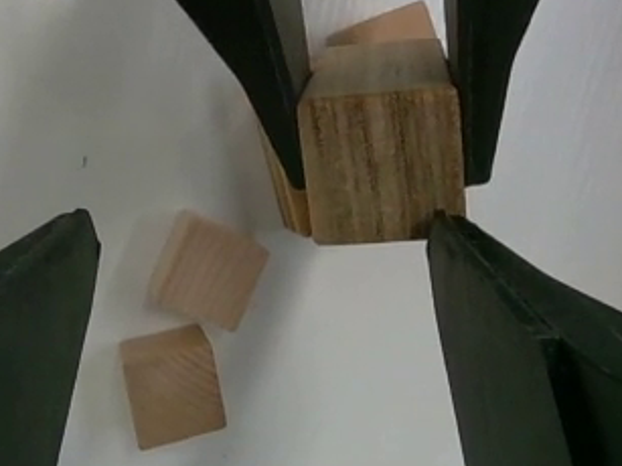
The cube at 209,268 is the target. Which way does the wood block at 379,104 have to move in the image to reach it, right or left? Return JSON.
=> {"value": "left"}
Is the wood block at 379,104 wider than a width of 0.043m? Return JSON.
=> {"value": false}
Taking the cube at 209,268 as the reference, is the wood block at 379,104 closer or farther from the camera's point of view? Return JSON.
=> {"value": "closer"}
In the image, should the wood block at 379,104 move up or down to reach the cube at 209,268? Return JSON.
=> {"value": "down"}
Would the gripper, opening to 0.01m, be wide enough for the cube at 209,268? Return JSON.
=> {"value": false}
